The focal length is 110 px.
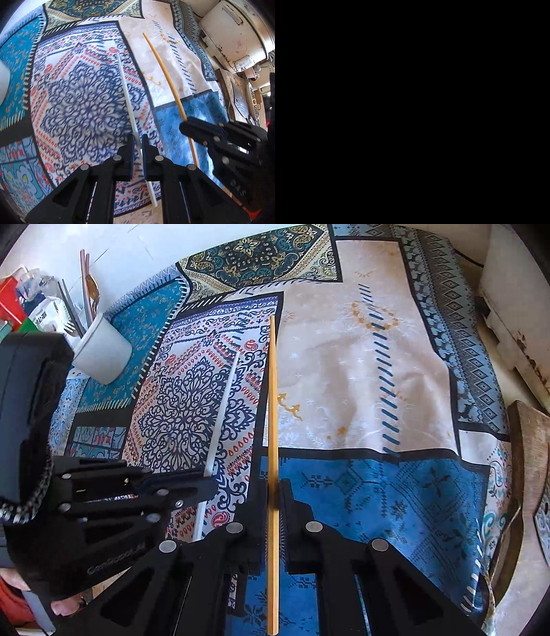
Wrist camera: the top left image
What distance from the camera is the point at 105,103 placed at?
4.89 inches

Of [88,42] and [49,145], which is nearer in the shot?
[49,145]

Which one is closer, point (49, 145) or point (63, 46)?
point (49, 145)

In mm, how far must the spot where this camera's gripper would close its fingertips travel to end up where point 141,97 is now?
54

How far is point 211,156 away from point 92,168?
0.330 ft

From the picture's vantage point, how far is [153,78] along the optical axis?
15.1 centimetres

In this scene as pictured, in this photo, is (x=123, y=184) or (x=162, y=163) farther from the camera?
(x=123, y=184)

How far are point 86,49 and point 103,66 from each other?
46 millimetres

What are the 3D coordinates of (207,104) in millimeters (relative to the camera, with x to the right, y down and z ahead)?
(140, -12, 179)

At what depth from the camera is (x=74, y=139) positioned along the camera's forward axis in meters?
0.106

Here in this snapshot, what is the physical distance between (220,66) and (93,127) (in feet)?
1.313

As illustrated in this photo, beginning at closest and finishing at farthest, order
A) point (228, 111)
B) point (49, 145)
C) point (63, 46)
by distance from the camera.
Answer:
point (49, 145) < point (63, 46) < point (228, 111)

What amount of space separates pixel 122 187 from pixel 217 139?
4.97 inches

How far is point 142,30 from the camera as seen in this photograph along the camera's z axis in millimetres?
171

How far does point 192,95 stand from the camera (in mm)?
169

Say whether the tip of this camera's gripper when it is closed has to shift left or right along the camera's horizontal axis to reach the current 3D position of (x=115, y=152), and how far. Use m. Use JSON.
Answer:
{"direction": "left", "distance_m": 0.027}

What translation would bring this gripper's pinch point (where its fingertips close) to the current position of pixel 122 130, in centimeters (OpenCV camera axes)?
(-1.8, -1.2, -0.7)

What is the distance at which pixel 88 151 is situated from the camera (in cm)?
10.9

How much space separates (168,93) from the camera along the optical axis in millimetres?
155

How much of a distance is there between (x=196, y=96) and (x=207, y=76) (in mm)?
80

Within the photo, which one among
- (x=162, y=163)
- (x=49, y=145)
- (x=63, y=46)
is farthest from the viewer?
(x=63, y=46)

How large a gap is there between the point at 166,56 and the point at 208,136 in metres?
0.152

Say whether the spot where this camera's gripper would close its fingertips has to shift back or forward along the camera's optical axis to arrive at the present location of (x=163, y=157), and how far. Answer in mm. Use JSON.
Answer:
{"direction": "back", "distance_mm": 52}

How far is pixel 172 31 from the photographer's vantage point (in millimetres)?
208

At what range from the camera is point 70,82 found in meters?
0.116

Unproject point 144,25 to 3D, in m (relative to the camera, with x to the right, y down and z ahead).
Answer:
(0.015, -0.190, 0.177)

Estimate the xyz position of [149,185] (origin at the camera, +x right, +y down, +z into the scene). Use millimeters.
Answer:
(16, 101, 117)
